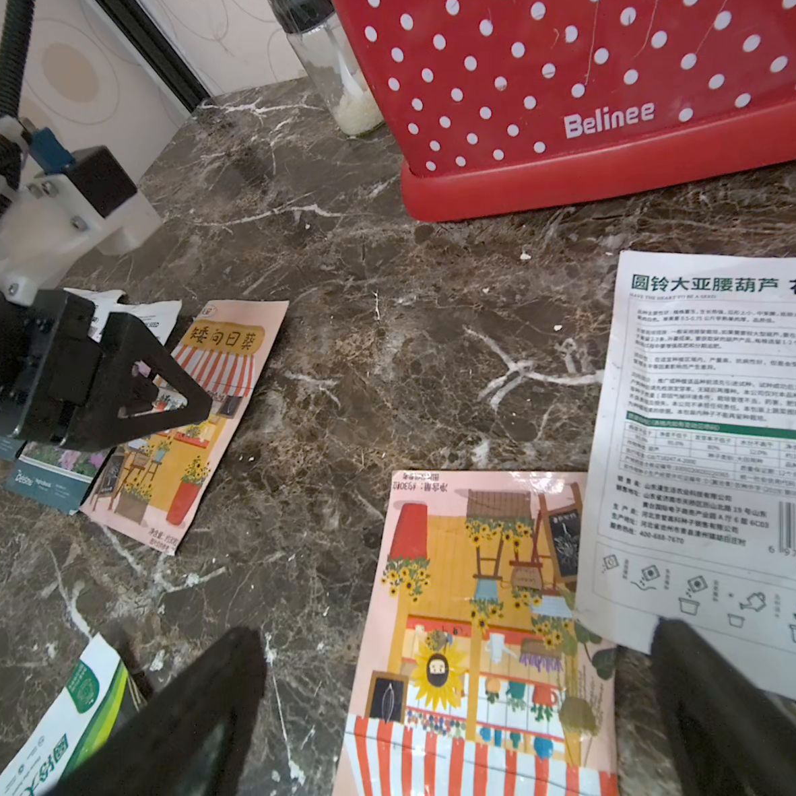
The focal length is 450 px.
Query: I need to center on the red toaster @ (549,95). Shift left or right? Answer in a sentence.
Result: Aligning the TCP with the red toaster requires a shift to the right.
Query: Tell me how much farther the gripper must advance to line up with the red toaster. Round it. Answer in a sentence.
Result: To be level with the red toaster, the gripper must still advance 20 centimetres.
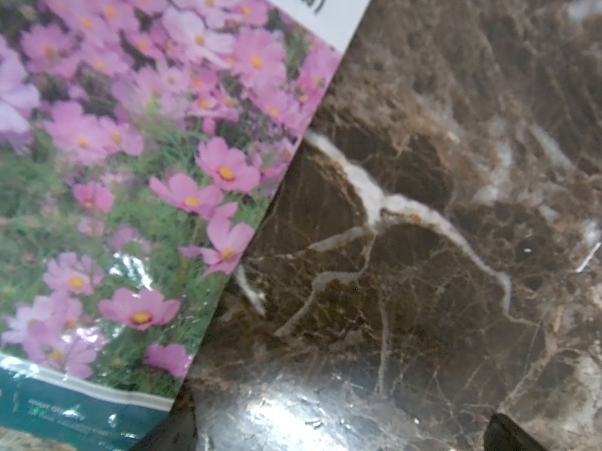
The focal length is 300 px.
Query: I need to center on the pink shop-drawing seed packet. Shift left or right? Answer in a sentence.
Result: Aligning the TCP with the pink shop-drawing seed packet requires a shift to the left.
Query: Tell me how much farther the gripper must advance to line up with the pink shop-drawing seed packet. Round it. Answer in a sentence.
Result: To be level with the pink shop-drawing seed packet, the gripper must still advance 2 centimetres.
